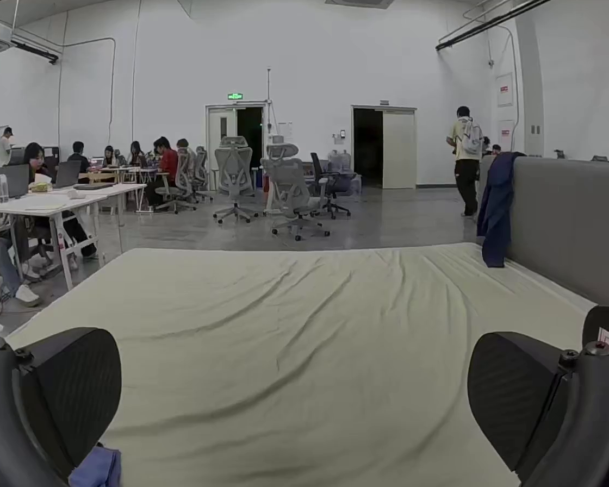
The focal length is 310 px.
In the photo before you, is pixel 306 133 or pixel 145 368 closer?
pixel 145 368

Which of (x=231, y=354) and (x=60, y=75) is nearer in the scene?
(x=231, y=354)

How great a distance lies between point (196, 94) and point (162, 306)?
22.807 ft

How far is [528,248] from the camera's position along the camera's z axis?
1208 millimetres

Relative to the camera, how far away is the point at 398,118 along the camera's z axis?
7038 mm

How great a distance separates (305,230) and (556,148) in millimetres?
6699

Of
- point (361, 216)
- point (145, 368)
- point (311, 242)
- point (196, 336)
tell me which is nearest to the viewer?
point (145, 368)

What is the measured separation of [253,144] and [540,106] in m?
7.47

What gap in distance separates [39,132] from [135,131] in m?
3.29

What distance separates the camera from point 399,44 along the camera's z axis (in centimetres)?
642.8

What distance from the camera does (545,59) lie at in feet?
17.30

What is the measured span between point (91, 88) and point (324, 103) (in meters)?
6.22

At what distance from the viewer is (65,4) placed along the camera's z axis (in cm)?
489.4

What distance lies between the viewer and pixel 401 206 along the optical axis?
544.9 cm

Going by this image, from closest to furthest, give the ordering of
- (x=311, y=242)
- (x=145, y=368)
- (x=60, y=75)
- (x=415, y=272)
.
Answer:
(x=145, y=368)
(x=415, y=272)
(x=311, y=242)
(x=60, y=75)

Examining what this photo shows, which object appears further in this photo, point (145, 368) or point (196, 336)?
point (196, 336)

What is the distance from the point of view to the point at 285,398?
658mm

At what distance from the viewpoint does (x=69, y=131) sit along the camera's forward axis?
6391mm

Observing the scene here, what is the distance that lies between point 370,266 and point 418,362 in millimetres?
701

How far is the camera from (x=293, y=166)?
314.0 centimetres

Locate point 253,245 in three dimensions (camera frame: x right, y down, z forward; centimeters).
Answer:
(-55.3, 3.4, 333.0)

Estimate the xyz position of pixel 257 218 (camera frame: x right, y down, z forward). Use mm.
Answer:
(-693, -356, 4530)

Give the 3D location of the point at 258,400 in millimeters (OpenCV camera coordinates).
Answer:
(-99, 357, 647)
